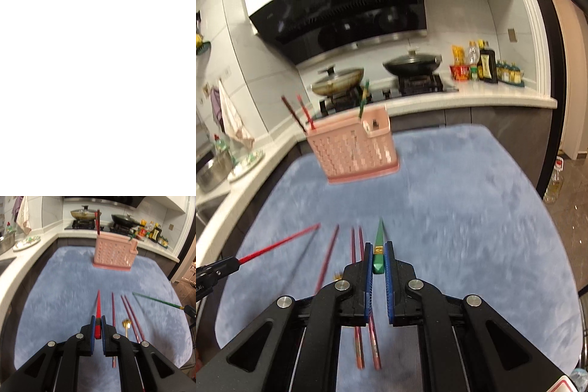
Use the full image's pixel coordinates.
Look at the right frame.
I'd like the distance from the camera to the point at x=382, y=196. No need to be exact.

approximately 0.38 meters

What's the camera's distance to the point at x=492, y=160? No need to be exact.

approximately 0.39 meters

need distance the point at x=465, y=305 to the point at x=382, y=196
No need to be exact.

approximately 0.32 meters

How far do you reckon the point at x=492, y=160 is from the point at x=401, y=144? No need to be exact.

approximately 0.25 meters

